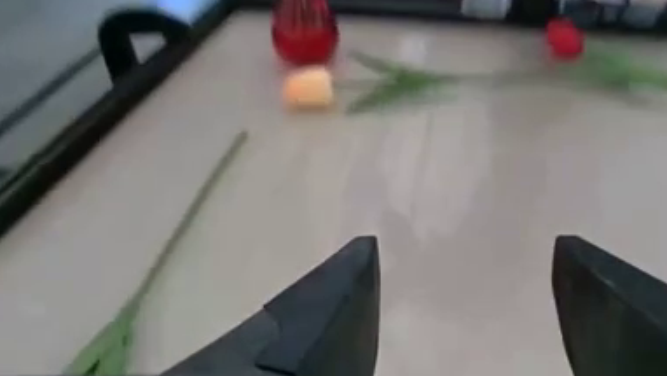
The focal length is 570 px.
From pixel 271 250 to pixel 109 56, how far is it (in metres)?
0.366

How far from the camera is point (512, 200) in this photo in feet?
1.352

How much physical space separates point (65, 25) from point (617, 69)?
2.900m

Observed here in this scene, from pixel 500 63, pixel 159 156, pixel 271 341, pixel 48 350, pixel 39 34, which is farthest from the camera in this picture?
pixel 39 34

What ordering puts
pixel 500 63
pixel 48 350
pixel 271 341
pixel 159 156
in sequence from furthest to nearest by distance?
1. pixel 500 63
2. pixel 159 156
3. pixel 48 350
4. pixel 271 341

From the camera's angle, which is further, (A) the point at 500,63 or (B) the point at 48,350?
(A) the point at 500,63

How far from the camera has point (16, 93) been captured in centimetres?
238.6

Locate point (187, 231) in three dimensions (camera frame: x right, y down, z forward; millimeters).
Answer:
(-101, 31, 420)

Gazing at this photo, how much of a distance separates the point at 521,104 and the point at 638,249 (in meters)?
0.192

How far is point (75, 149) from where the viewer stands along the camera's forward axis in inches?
19.46

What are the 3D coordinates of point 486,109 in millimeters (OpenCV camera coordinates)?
(141, -72, 505)

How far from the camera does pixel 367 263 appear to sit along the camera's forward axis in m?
0.094

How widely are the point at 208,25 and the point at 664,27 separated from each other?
51.8 centimetres

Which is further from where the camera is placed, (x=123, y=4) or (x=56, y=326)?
(x=123, y=4)

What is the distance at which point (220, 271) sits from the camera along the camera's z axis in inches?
15.25

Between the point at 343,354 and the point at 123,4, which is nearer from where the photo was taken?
the point at 343,354

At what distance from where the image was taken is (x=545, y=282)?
1.150 feet

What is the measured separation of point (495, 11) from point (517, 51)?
0.239 ft

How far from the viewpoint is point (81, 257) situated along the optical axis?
0.410 metres

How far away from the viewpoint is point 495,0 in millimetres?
646

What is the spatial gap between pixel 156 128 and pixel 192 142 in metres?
0.044

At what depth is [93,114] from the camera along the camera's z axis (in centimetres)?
52.2

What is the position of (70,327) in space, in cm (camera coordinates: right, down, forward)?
(-15.5, 8.3, 36.6)
